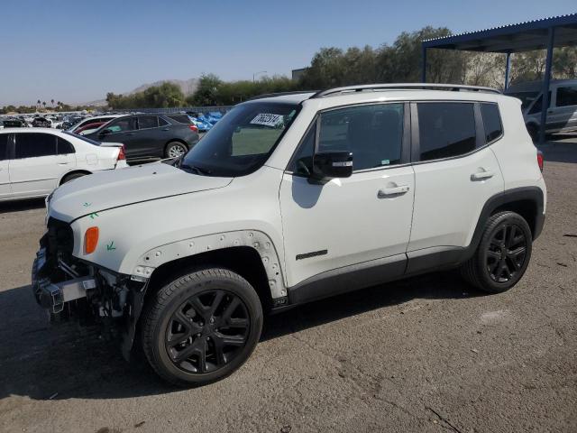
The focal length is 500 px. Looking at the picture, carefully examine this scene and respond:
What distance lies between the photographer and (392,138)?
3924mm

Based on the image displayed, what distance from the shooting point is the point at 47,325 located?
420 centimetres

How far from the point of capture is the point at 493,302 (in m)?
4.50

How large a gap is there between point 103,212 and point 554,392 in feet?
9.92

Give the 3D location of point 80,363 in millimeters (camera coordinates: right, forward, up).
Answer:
(-1507, 3615, -1063)

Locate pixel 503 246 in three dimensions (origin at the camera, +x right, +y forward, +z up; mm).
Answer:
(1970, 4566, -277)

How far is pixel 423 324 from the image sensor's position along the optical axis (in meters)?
4.10

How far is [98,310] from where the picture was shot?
3.12 m

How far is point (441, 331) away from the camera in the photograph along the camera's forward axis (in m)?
3.96

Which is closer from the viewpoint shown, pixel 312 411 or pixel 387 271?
pixel 312 411

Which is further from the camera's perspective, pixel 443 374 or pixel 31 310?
pixel 31 310

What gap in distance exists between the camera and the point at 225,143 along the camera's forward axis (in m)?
4.14

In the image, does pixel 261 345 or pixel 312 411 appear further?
pixel 261 345

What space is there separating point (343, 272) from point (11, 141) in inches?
309

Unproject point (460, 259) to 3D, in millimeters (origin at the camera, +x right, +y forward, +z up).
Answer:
(1486, 4312, -371)

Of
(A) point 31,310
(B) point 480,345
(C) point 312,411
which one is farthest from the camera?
(A) point 31,310

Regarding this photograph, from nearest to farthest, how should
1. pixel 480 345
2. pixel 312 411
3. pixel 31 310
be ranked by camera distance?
pixel 312 411
pixel 480 345
pixel 31 310

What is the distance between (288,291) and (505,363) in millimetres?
1589

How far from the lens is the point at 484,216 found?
434cm

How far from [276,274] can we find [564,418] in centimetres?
191

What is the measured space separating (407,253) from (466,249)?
669 millimetres

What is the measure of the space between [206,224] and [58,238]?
3.80 ft

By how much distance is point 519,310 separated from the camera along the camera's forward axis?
4.30 meters
